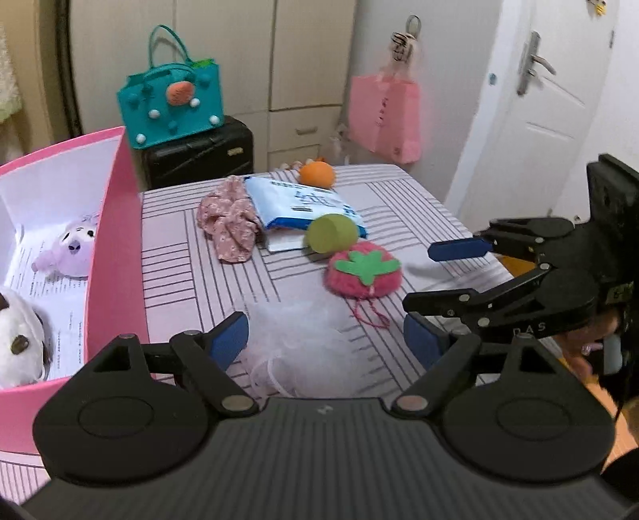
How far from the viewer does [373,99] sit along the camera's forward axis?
0.941 metres

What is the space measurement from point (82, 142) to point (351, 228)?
0.313 m

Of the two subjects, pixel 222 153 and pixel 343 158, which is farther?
pixel 343 158

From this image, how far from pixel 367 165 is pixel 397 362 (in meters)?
0.340

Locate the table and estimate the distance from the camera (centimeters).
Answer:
[419,208], 40.0 centimeters

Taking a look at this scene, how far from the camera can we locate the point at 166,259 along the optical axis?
273 millimetres

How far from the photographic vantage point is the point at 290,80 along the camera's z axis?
1.024m

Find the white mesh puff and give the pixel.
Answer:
(295,344)

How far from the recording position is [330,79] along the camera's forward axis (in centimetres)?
110.7

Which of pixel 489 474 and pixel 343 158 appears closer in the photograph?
pixel 489 474

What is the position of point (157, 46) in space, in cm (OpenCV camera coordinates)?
(-51.9, -63.2, 67.4)

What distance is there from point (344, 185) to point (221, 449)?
15.70 inches

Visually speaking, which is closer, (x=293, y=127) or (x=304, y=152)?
(x=293, y=127)

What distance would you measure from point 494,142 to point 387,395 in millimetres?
877

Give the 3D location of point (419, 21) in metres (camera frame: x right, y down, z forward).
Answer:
(0.315, -0.731, 0.727)

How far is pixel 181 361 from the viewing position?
0.259ft

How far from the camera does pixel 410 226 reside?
14.35 inches

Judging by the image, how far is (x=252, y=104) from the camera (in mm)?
1010

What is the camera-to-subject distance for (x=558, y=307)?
125 mm
